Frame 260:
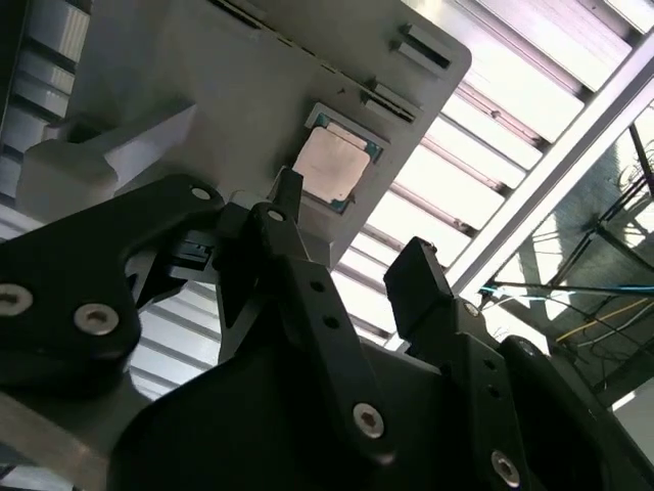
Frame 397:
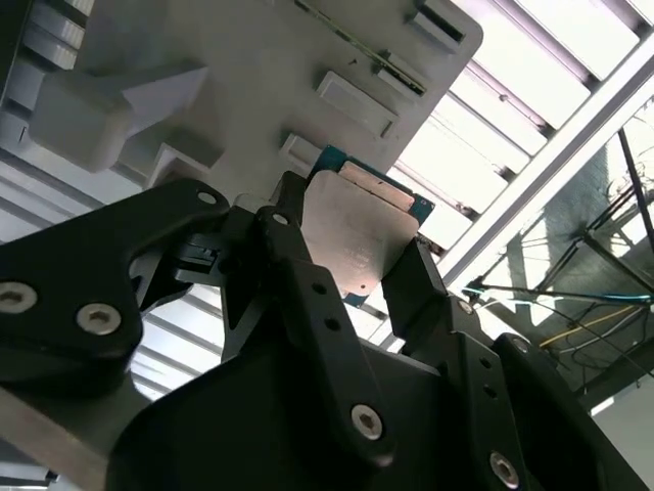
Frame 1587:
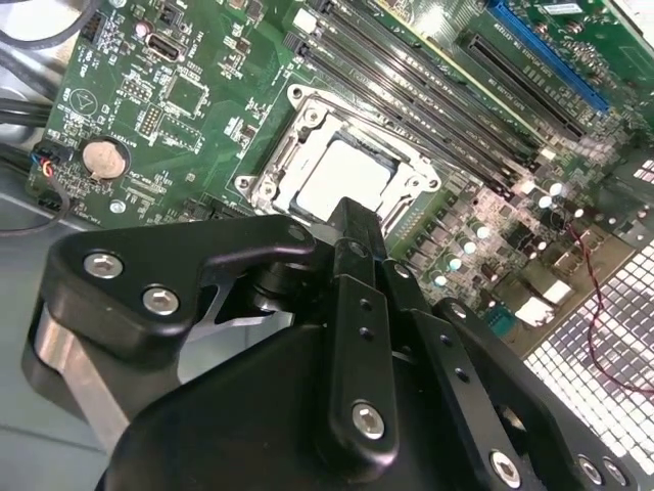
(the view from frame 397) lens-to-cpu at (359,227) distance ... 5.8 inches.
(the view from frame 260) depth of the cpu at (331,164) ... 10.6 inches.
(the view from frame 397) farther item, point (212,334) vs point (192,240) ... Point (212,334).
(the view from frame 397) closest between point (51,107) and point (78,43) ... Point (51,107).
